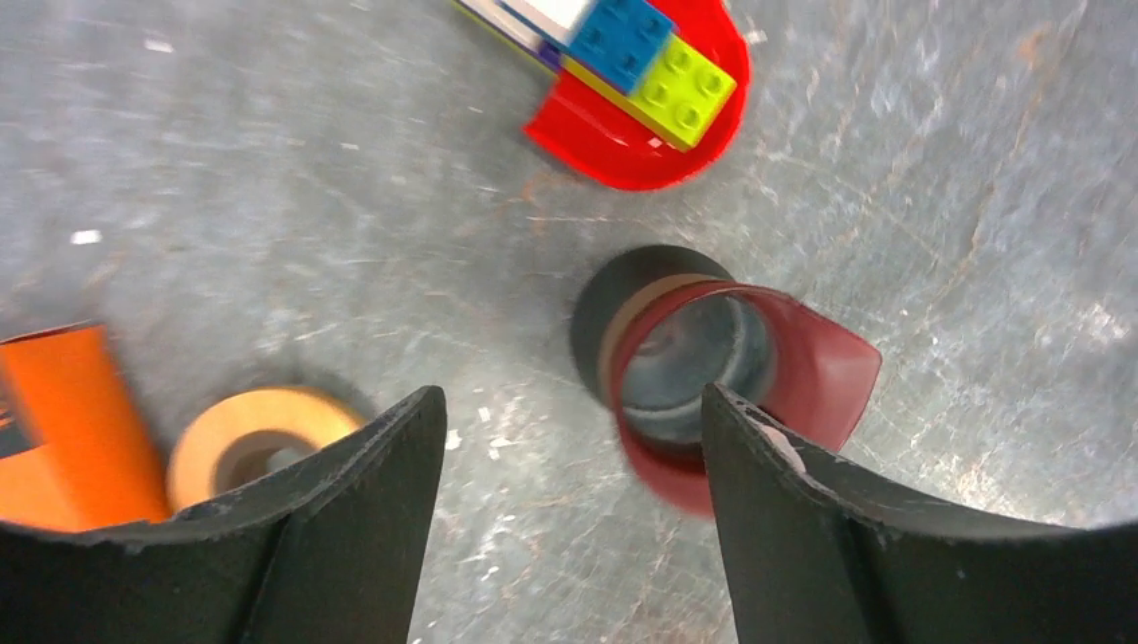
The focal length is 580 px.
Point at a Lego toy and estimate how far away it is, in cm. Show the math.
Pixel: (677, 101)
Endpoints: (624, 111), (676, 38)
Apparent size = sqrt((676 - 624)^2 + (111 - 38)^2) = 90 px
Actual size ≈ 3.4 cm
Depth = focal length * actual size / apparent size = 580 * 3.4 / 90 = 21.9 cm
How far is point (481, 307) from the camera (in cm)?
29.3
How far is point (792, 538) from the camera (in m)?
0.09
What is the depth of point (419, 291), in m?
0.29
